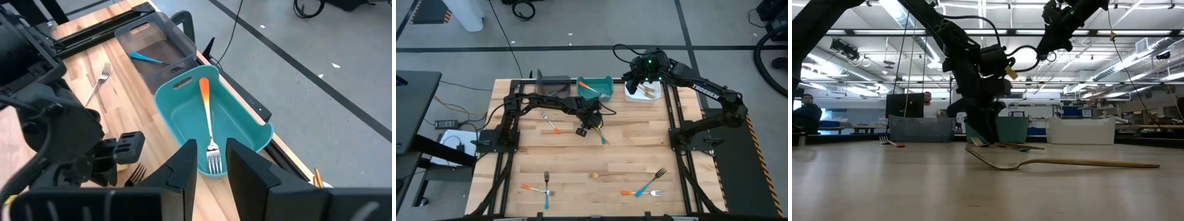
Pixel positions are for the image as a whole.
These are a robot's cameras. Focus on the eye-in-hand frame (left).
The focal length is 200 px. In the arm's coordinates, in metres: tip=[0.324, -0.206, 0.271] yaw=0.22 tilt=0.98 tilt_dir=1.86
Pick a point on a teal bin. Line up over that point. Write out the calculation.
Teal bin: pixel (183, 116)
Going straight down, the gripper lands at: (216, 216)
Gap right in the picture ≈ -0.059 m
Gap up in the picture ≈ 0.194 m
Picture right, in the arm's axes = (cos(yaw), sin(yaw)) = (cos(0.22), sin(0.22)) = (0.976, 0.218)
Picture up, in the arm's axes = (-sin(yaw), cos(yaw)) = (-0.218, 0.976)
Move = gap right × picture right + gap up × picture up = -0.059 × (0.976, 0.218) + 0.194 × (-0.218, 0.976) = (-0.100, 0.176) m
New position = tip + move = (0.324, -0.206) + (-0.100, 0.176) = (0.224, -0.030) m
Length of the move = √((-0.100)² + 0.176²) = 0.202 m
Lined up before moving (within 0.02 m)? 0.202 ≥ 0.02, so no
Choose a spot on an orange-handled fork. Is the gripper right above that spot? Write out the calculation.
Orange-handled fork: pixel (207, 116)
Going straight down, the gripper lands at: (216, 216)
Gap right in the picture ≈ -0.008 m
Gap up in the picture ≈ 0.176 m
Picture right, in the arm's axes = (cos(yaw), sin(yaw)) = (cos(0.22), sin(0.22)) = (0.976, 0.218)
Picture up, in the arm's axes = (-sin(yaw), cos(yaw)) = (-0.218, 0.976)
Move = gap right × picture right + gap up × picture up = -0.008 × (0.976, 0.218) + 0.176 × (-0.218, 0.976) = (-0.046, 0.170) m
New position = tip + move = (0.324, -0.206) + (-0.046, 0.170) = (0.278, -0.036) m
Length of the move = √((-0.046)² + 0.170²) = 0.176 m
Lined up (within 0.02 m)? 0.176 ≥ 0.02, so no
